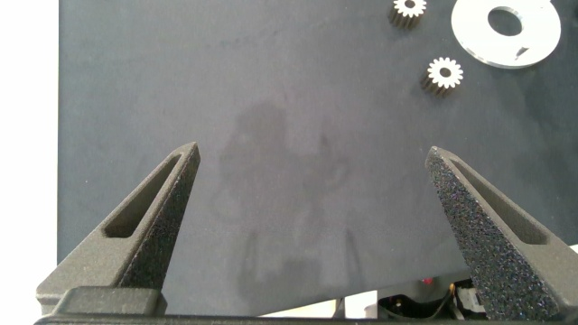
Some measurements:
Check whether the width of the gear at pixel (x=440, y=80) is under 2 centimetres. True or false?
false

